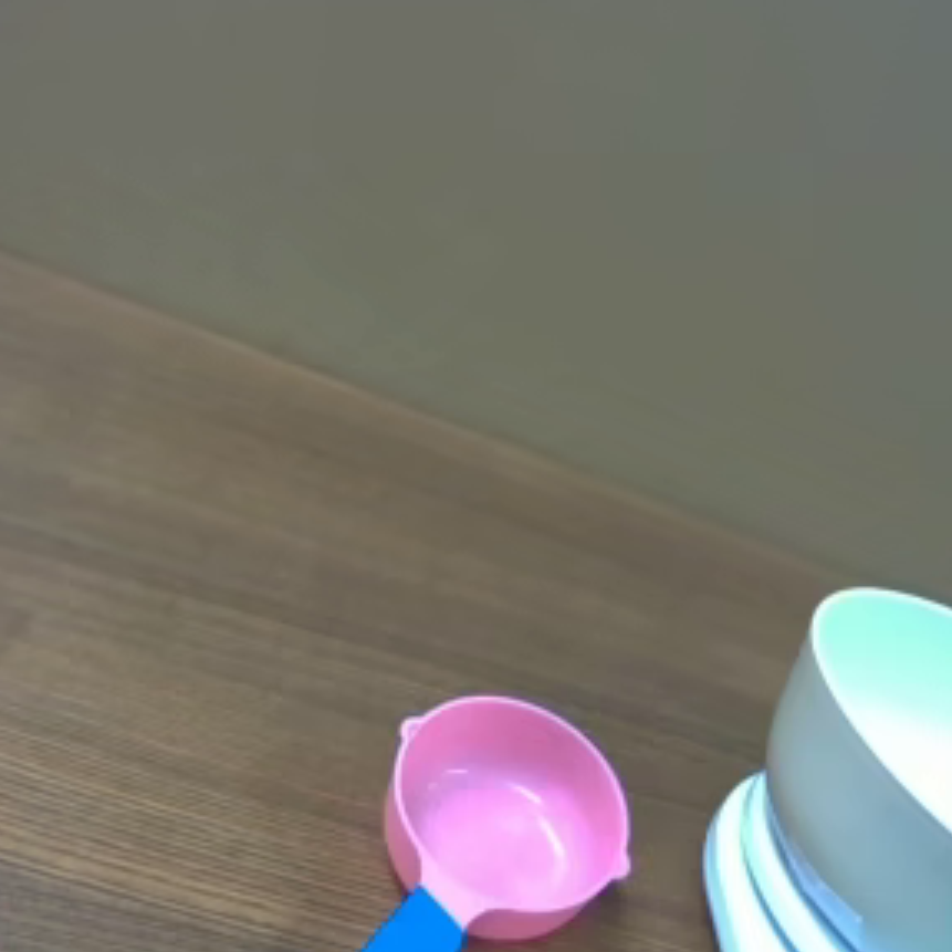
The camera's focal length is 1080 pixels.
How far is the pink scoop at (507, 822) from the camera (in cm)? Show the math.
Physical span ~ 7.6 cm
Endpoints: (507, 701), (507, 937)
Apparent span = 937 - 701 = 236 px
Distance = focal length * physical span / apparent span = 1080 * 7.6 / 236 = 34.8 cm
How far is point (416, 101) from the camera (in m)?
0.542
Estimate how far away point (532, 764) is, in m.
0.358
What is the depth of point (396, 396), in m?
0.607
